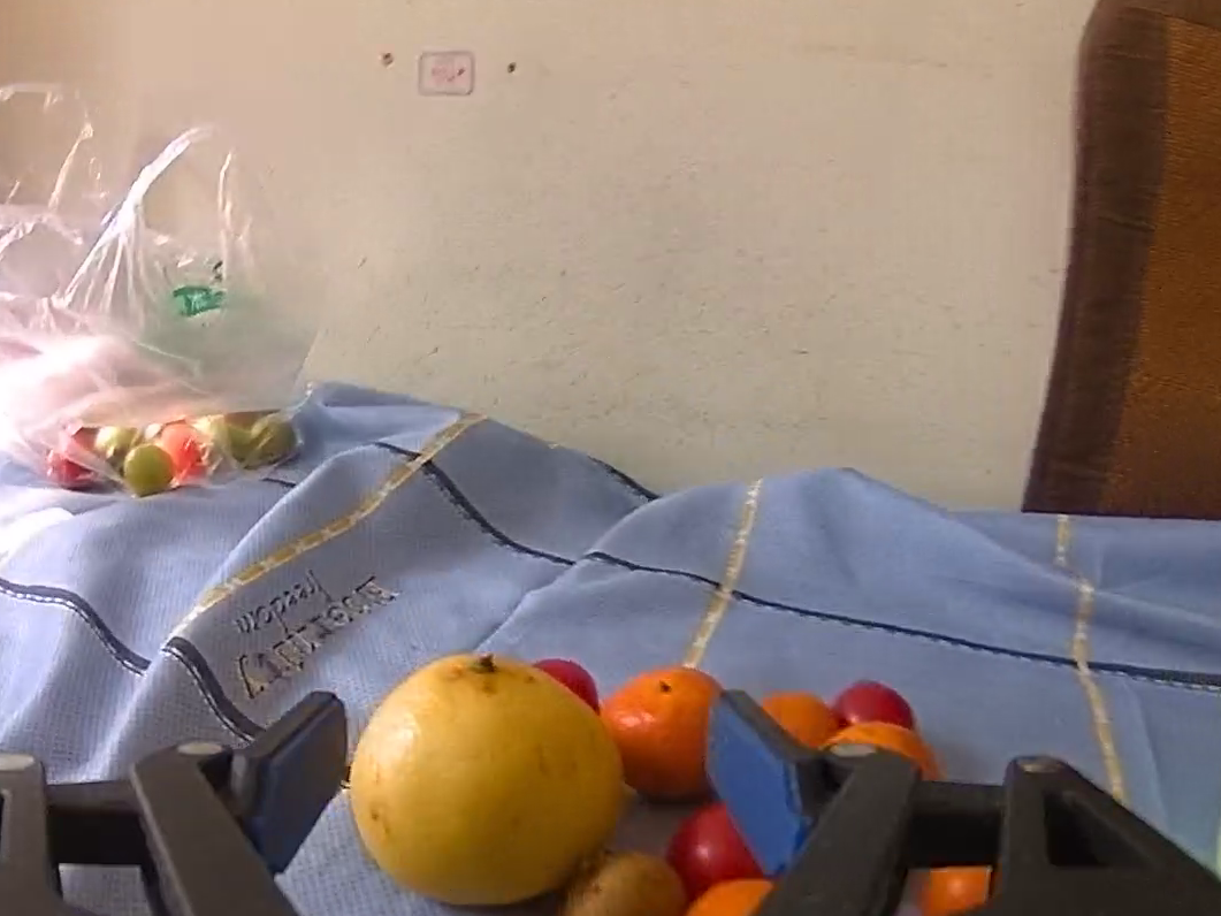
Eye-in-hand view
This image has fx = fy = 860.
Looking at the dark red fruit at (859, 694) and the plastic bag at (53, 326), the camera sits closer to the dark red fruit.
The yellow fruit at (487, 783) lies at roughly 16.9cm from the camera.
The width across the yellow fruit at (487, 783) works out to 5.6cm.
